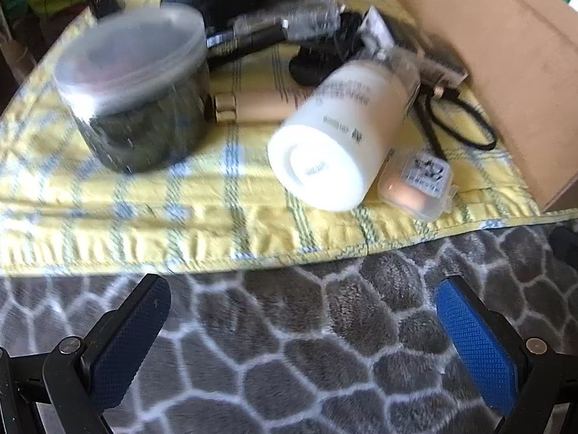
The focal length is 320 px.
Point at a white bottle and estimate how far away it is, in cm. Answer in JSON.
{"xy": [326, 154], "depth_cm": 12.2}
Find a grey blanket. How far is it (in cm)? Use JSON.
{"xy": [314, 393], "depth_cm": 10.2}
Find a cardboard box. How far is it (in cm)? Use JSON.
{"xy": [566, 117], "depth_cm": 12.9}
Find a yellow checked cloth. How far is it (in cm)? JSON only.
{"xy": [40, 207], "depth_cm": 13.1}
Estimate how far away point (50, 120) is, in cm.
17.0
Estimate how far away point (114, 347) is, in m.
0.065
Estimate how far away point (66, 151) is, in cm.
15.5
